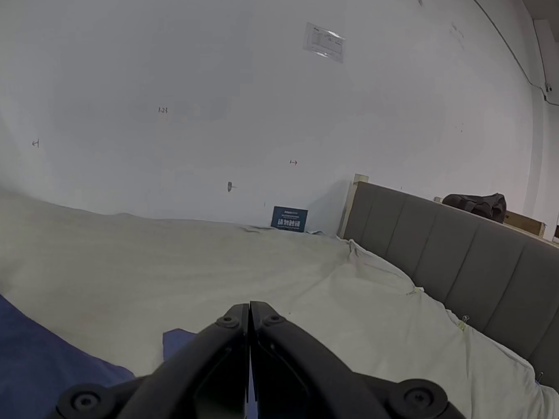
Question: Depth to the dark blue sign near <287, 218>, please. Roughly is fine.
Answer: 112 cm

